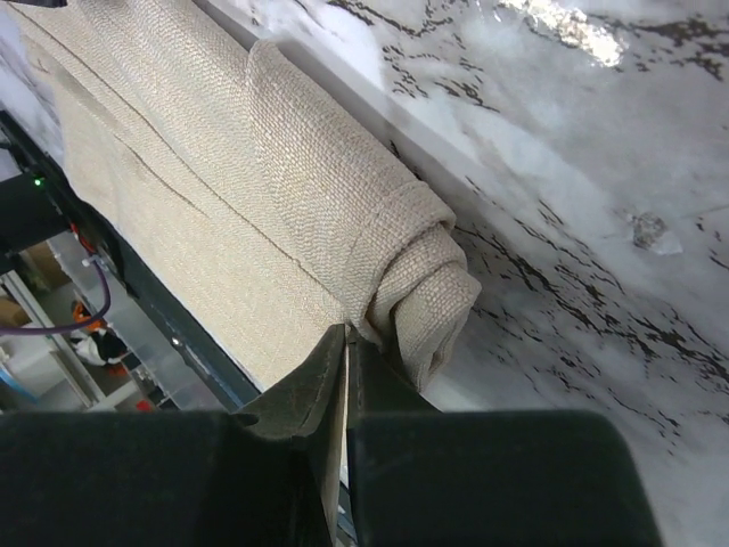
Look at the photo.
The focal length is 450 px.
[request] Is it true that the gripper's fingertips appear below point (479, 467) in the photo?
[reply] no
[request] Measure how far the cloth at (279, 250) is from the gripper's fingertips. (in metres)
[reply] about 0.037 m
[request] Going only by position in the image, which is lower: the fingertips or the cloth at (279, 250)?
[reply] the fingertips
